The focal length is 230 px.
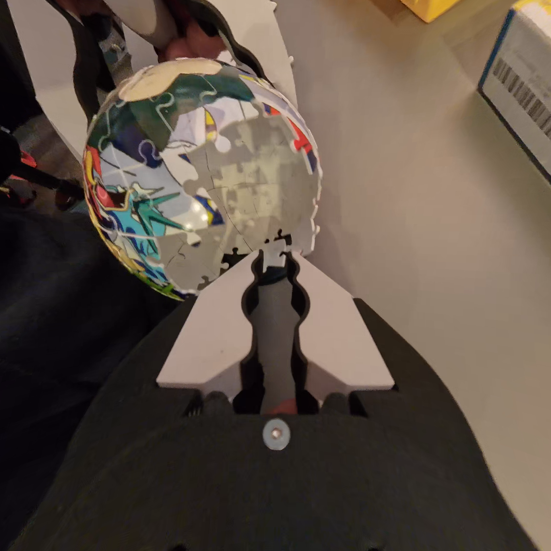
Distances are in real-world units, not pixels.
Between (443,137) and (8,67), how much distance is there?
1.151 ft

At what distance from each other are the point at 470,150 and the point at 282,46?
0.140 m

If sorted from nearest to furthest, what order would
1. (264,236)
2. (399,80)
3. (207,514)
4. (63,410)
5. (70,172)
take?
1. (207,514)
2. (264,236)
3. (63,410)
4. (399,80)
5. (70,172)

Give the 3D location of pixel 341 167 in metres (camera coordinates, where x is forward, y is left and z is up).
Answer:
(0.192, -0.055, 0.090)

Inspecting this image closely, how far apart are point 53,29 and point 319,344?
187 mm

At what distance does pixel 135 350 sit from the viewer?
7.2 centimetres

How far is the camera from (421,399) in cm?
6.0

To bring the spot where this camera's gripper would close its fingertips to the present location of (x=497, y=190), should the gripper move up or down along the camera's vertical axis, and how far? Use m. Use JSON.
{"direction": "up", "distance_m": 0.039}

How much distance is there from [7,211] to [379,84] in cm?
32.8

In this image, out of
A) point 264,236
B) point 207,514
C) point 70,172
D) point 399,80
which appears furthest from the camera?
point 70,172

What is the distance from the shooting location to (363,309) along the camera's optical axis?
0.293 ft

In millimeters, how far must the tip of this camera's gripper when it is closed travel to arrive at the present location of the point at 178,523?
128

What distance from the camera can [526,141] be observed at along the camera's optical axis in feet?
0.465

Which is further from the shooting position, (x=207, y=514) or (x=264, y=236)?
(x=264, y=236)

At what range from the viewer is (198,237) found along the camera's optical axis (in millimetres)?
94

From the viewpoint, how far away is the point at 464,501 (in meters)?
0.041

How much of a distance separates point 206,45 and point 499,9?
0.211 meters

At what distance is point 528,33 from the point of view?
118 mm

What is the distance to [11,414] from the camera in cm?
12.4

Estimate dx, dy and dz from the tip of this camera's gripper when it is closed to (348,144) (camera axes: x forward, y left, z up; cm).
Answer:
(4.1, -6.1, 9.5)

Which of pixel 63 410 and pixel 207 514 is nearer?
pixel 207 514

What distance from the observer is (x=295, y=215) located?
11.4cm

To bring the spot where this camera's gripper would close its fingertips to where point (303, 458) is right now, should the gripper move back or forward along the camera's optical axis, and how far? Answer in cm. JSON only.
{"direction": "back", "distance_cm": 10.7}

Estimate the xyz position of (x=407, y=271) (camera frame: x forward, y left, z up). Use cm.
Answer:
(16.0, -9.1, 0.3)

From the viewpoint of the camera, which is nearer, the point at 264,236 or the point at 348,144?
the point at 264,236

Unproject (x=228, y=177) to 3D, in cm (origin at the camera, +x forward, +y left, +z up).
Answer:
(9.0, 1.8, 3.8)

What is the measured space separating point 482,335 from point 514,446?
0.192 feet
